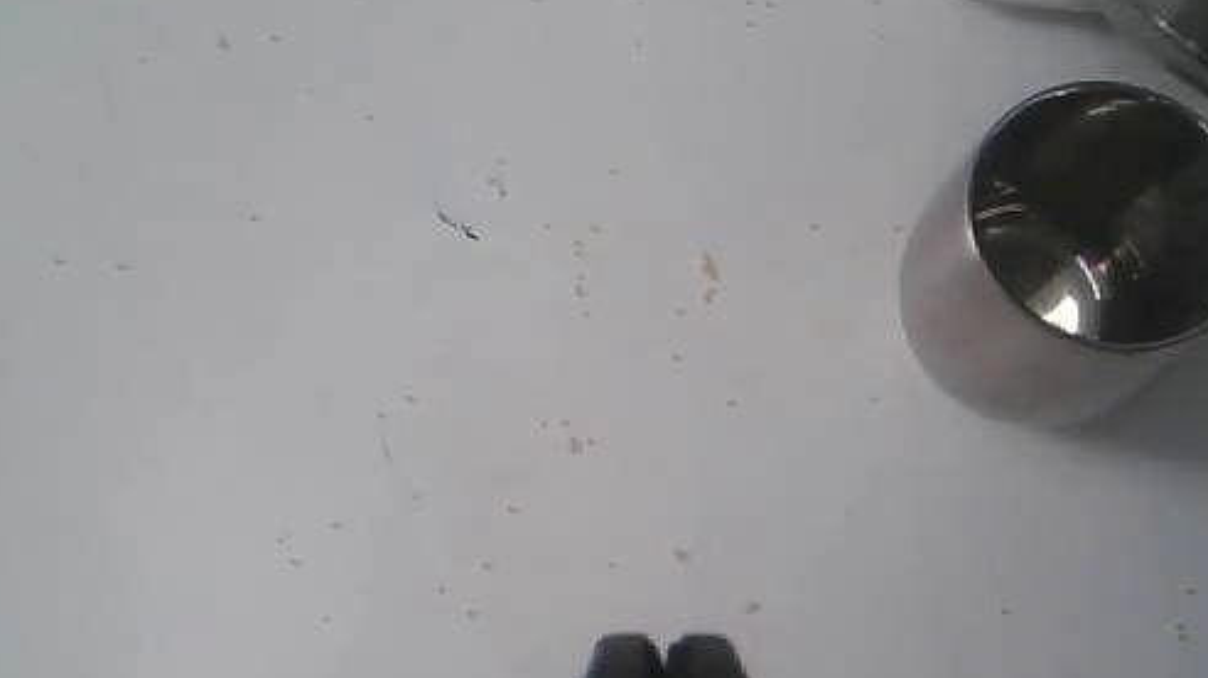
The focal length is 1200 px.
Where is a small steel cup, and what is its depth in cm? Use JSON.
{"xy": [1086, 246], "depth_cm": 33.3}
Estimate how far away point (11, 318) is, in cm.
33.4
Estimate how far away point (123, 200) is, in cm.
34.6
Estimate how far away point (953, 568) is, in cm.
32.2
